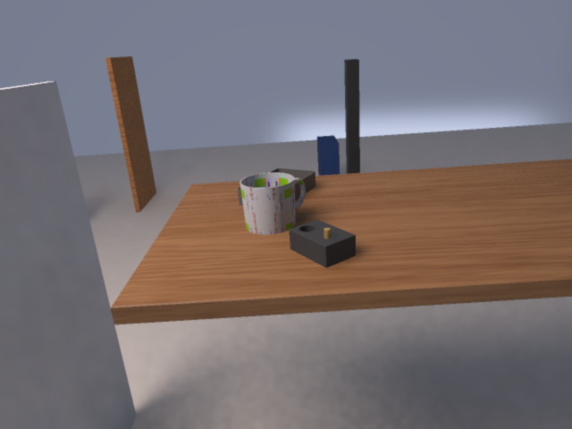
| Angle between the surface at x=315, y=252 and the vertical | 0 deg |
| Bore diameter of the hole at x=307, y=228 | 2.7 centimeters |
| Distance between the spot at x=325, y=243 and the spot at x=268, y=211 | 15.6 centimeters |
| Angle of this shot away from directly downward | 69 deg |
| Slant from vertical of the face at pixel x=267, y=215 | 2 deg |
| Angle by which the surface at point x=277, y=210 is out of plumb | 2 deg |
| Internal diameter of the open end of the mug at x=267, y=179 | 9.6 centimeters |
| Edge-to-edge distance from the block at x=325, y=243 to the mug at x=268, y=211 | 6.4 centimeters |
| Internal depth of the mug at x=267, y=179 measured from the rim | 8.5 centimeters |
